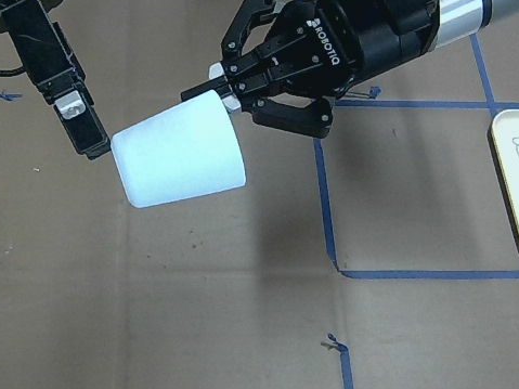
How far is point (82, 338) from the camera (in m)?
0.81
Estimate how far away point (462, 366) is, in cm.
82.0
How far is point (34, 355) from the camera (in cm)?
80.1
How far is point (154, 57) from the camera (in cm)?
100.0
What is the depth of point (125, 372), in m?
0.80
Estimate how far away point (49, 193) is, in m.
0.90
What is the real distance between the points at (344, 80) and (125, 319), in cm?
40.0
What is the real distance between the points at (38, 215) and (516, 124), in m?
0.62
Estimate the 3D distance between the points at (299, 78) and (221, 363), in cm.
37.2
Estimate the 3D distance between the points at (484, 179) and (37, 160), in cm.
55.4
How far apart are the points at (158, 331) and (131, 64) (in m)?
0.36
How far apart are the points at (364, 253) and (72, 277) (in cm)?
33.9
